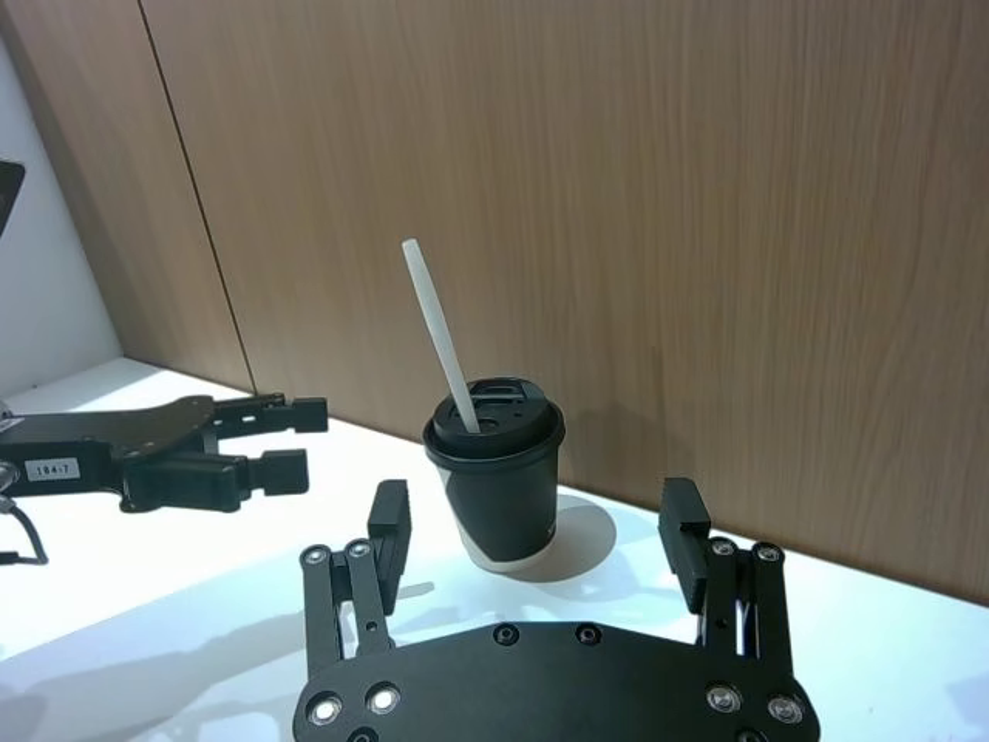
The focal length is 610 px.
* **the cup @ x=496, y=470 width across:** 7 centimetres.
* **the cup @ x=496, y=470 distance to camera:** 35 centimetres.
